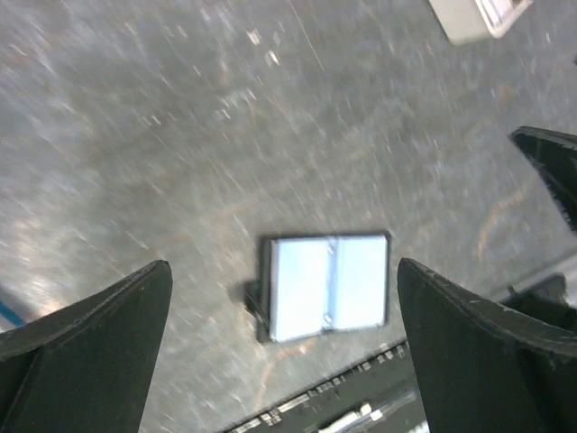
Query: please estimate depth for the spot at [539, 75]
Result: 54.5 centimetres
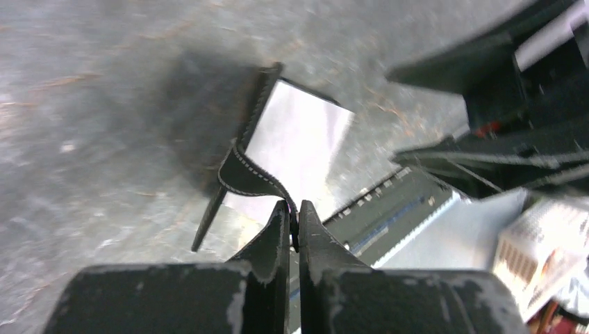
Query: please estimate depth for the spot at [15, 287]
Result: 16.8 centimetres
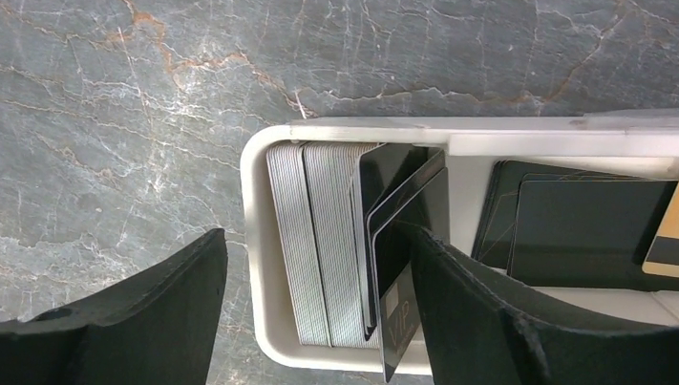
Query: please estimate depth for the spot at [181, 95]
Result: 19.9 centimetres
